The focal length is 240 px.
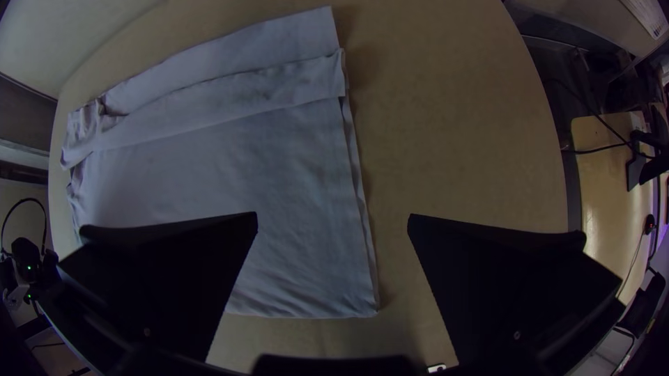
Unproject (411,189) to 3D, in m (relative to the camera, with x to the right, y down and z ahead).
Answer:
(0.077, 0.031, 0.228)

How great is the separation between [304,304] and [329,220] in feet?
0.323

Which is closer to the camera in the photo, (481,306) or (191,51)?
(481,306)

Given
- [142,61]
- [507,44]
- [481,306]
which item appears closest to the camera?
[481,306]

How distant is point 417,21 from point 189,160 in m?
0.331

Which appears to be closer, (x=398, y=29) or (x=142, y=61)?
(x=398, y=29)

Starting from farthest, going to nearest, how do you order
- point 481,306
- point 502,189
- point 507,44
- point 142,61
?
point 142,61 > point 507,44 > point 502,189 > point 481,306

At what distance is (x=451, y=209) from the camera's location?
0.724ft

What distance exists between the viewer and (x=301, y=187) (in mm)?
236

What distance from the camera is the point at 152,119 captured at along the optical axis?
0.259 meters

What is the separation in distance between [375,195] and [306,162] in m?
0.076

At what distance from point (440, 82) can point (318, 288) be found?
258 mm

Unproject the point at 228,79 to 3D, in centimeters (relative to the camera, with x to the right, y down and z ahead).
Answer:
(-12.5, -9.4, 25.5)

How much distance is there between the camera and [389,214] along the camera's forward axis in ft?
0.742

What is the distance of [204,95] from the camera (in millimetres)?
256

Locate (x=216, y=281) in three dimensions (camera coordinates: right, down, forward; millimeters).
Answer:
(-40, 42, 67)

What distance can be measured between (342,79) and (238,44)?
0.486 feet

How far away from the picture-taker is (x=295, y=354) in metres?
0.210

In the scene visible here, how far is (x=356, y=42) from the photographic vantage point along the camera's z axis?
25.7cm

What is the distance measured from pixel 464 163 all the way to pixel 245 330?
316 millimetres

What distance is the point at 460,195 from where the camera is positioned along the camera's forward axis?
8.73 inches

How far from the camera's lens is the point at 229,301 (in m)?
0.223
